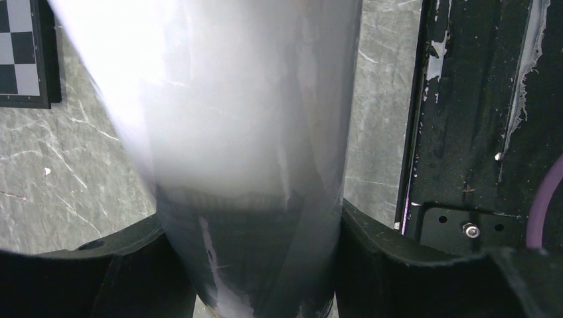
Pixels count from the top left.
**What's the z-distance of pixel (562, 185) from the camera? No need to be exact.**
Around 8 inches

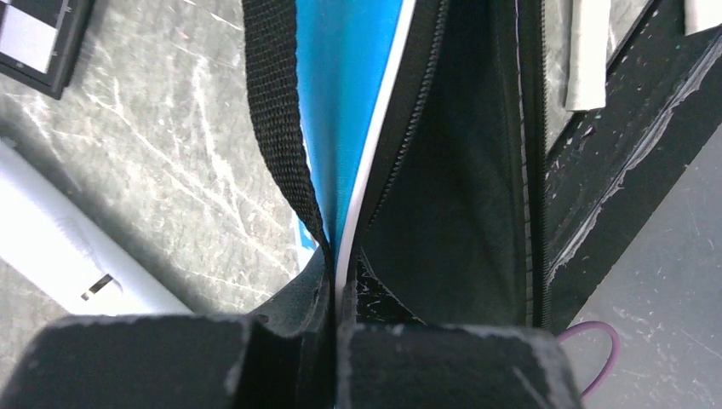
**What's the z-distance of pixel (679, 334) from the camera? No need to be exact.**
Around 16 inches

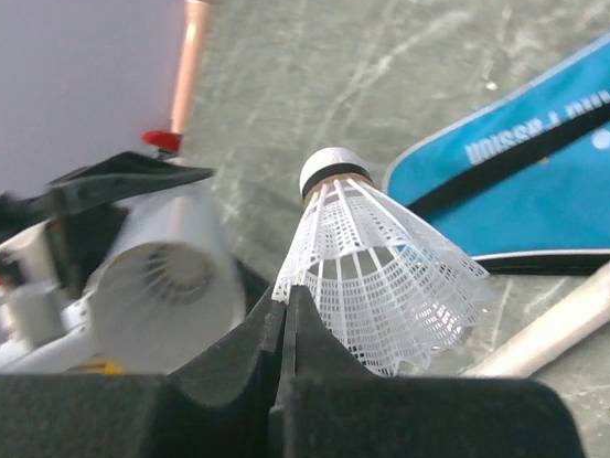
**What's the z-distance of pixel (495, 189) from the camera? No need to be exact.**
Around 14 inches

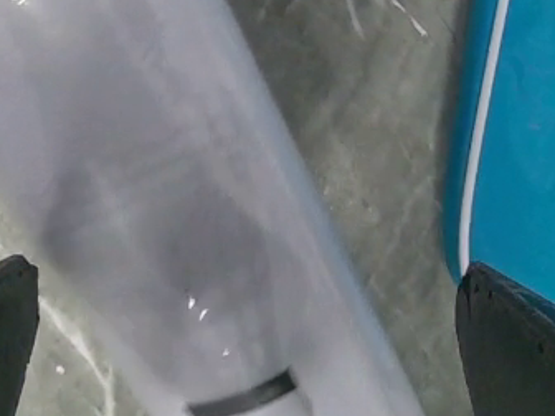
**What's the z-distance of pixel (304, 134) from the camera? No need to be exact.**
Around 8 inches

